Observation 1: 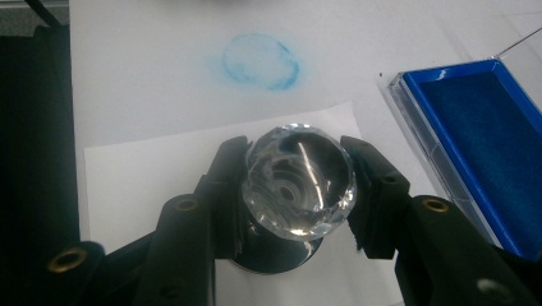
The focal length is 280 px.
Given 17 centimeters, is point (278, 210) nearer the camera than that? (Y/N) Y
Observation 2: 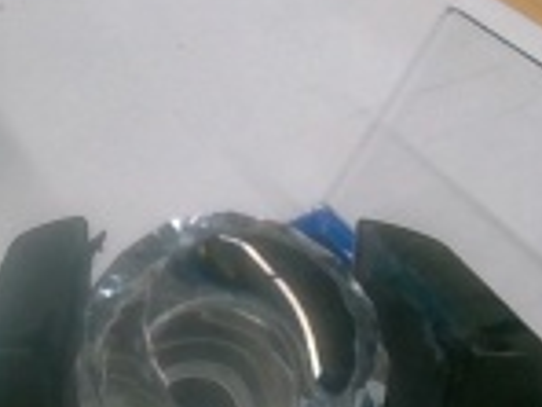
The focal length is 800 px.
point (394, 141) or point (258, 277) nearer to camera point (258, 277)
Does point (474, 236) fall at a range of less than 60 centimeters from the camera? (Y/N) Y
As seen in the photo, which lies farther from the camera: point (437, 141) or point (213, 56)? point (213, 56)
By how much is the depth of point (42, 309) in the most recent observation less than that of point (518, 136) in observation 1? 9.2 centimeters
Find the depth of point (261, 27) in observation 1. ~18.8 centimeters
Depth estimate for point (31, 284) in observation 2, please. ~8.5 centimeters
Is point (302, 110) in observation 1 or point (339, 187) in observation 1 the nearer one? point (339, 187) in observation 1
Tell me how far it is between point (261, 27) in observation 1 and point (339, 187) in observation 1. ~14.4 centimeters
